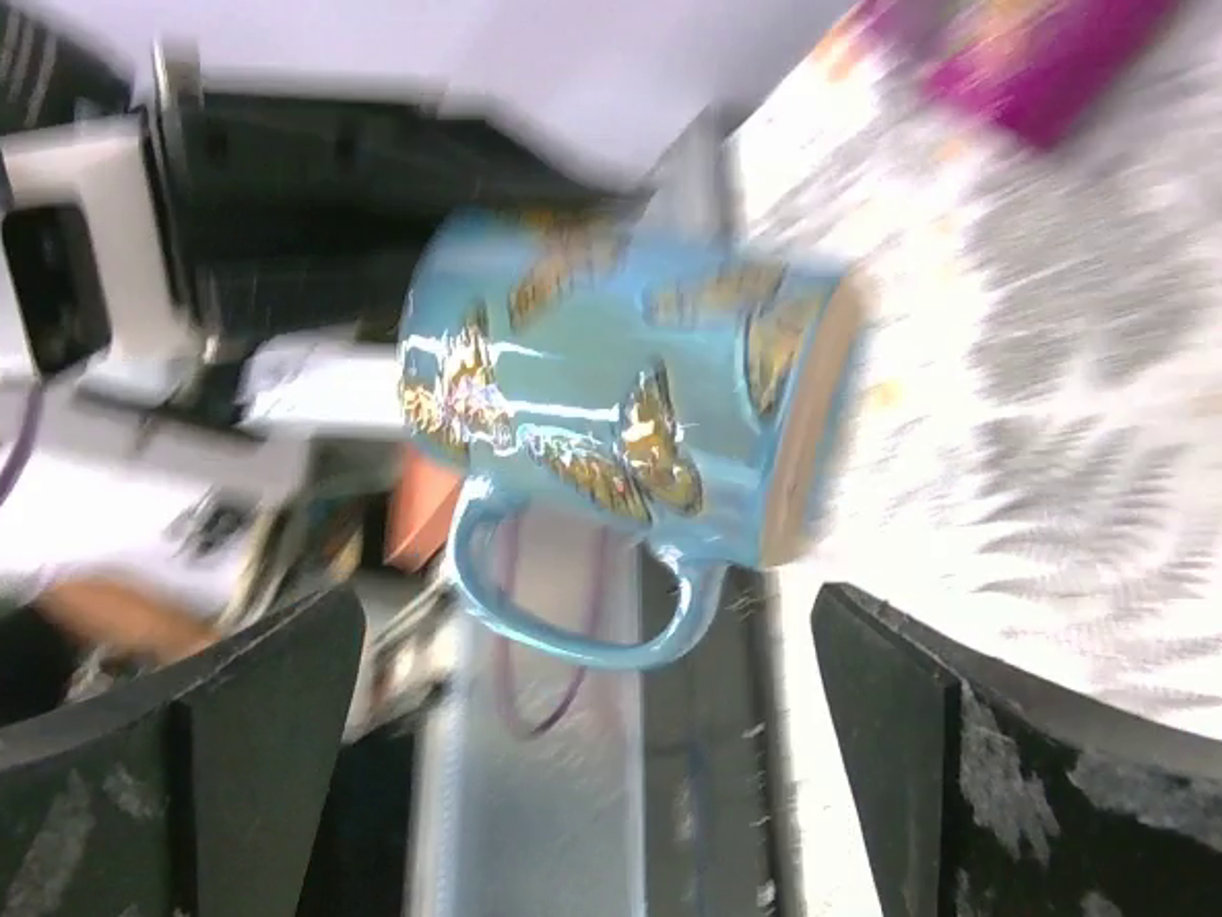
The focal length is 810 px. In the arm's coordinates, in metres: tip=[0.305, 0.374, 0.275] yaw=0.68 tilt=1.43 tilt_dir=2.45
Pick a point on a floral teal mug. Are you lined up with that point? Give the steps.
Floral teal mug: pixel (647, 383)
Spot straight below the gripper: (1181, 740)
Gap right in the picture ≈ 0.000 m
Gap up in the picture ≈ 0.057 m
Picture right, in the arm's axes = (cos(yaw), sin(yaw)) = (cos(0.68), sin(0.68)) = (0.778, 0.629)
Picture up, in the arm's axes = (-sin(yaw), cos(yaw)) = (-0.629, 0.778)
Move = gap right · picture right + gap up · picture up = 0.000 · (0.778, 0.629) + 0.057 · (-0.629, 0.778) = (-0.036, 0.044) m
Target = tip + move = (0.305, 0.374) + (-0.036, 0.044) = (0.269, 0.418) m
Distance to move = √((-0.036)² + 0.044²) = 0.057 m
Lined up (within 0.02 m)? 0.057 ≥ 0.02, so no
